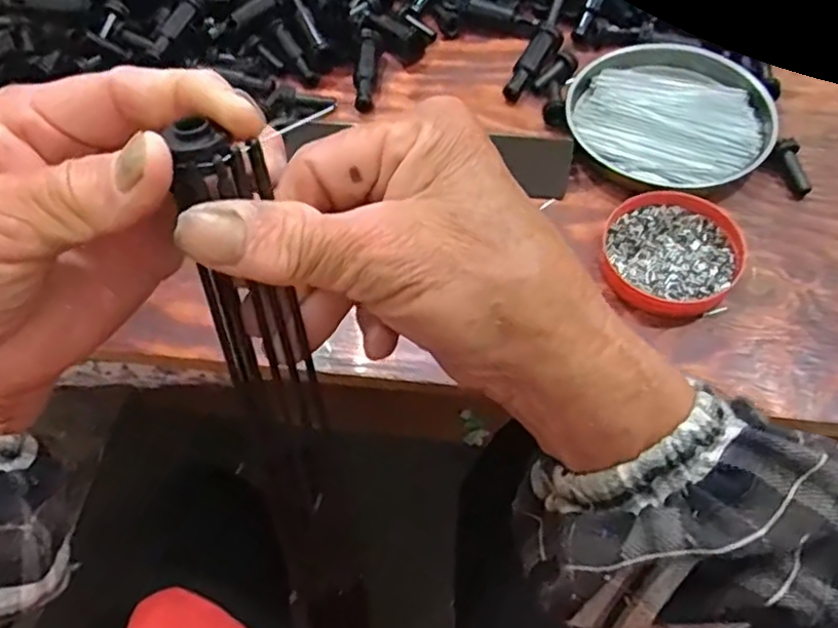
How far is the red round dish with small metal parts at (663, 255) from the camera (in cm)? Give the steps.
Endpoints: (600, 254), (746, 254)
True size ≈ 8.7 cm
Size in pixels = 746 - 600 = 146 px
Focal length ≈ 670 px
Distance from the camera = focal length × true size / size in pixels = 670 × 8.7 / 146 = 39.9 cm
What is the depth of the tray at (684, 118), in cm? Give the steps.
Endpoints: (564, 115), (778, 115)
True size ≈ 14.8 cm
Size in pixels = 778 - 564 = 214 px
Distance from the camera = focal length × true size / size in pixels = 670 × 14.8 / 214 = 46.3 cm
